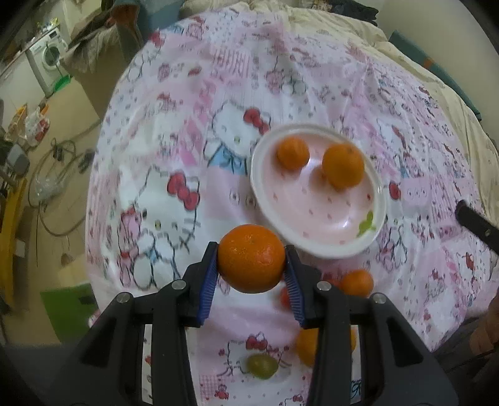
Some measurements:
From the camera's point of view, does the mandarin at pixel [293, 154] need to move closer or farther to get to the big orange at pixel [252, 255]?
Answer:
Closer.
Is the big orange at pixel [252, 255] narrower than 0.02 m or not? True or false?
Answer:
False.
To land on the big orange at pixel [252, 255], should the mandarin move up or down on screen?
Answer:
Down.
